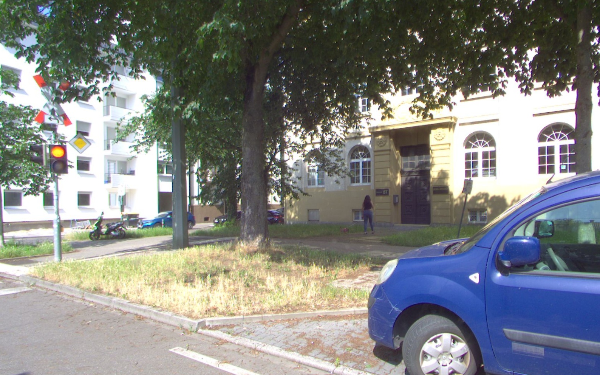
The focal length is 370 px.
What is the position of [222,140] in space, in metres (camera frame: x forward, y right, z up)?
(17.43, -3.53, 2.06)

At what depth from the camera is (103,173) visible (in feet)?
108

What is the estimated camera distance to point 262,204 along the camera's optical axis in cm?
1003

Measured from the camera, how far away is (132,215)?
1271 inches

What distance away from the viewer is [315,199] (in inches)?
933

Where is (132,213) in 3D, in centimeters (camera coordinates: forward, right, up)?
(3233, -1413, -210)

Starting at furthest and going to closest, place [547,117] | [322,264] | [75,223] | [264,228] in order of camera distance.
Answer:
[75,223] → [547,117] → [264,228] → [322,264]

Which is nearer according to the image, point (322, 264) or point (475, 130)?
point (322, 264)

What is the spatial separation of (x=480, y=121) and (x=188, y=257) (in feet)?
50.3

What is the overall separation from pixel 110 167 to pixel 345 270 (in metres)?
35.2

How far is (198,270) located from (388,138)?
49.8 ft

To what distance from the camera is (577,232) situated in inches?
96.8

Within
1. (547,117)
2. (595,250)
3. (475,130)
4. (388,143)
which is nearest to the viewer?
(595,250)

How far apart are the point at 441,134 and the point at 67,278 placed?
55.0ft

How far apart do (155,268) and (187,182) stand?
490cm

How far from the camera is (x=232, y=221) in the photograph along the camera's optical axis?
2699 cm

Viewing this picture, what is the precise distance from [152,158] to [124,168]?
3.33 meters

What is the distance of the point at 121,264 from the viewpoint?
834cm

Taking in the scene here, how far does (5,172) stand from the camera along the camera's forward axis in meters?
12.7

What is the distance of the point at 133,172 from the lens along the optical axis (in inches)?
1383

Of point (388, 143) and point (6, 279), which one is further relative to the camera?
point (388, 143)

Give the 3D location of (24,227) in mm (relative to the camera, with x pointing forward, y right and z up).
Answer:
(28258, -20087, -2841)

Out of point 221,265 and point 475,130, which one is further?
point 475,130
